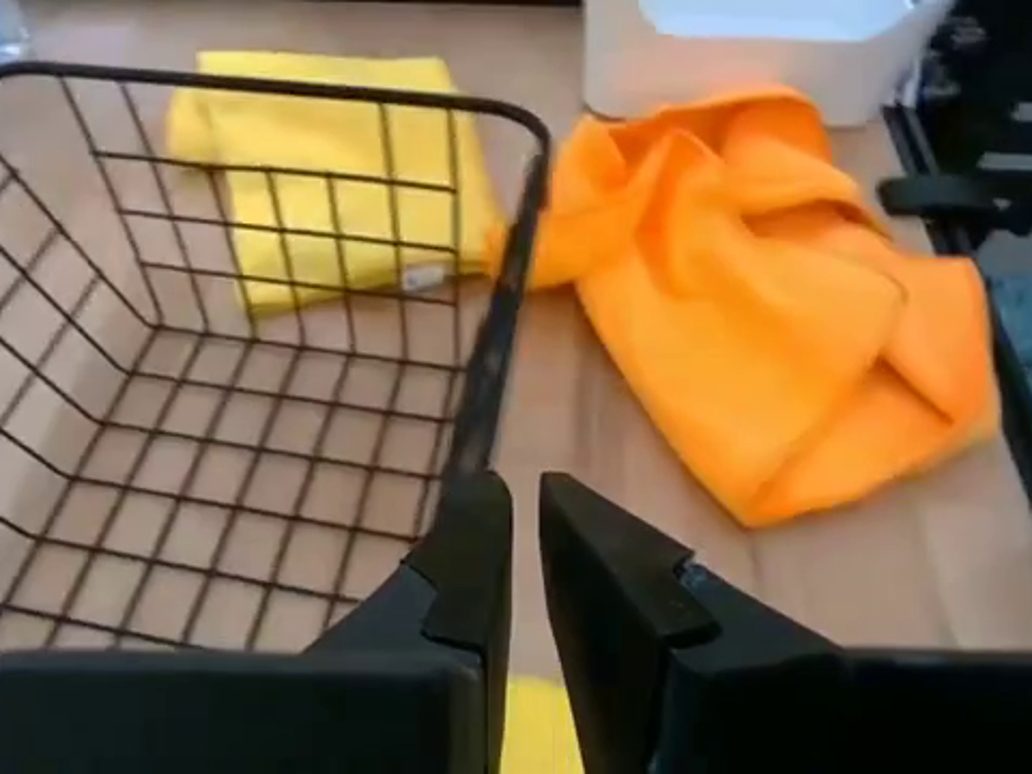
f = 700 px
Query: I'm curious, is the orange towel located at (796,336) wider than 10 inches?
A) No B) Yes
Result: A
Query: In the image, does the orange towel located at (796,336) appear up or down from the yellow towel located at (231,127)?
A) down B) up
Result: A
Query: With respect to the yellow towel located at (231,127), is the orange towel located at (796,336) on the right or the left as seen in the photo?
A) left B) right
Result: B
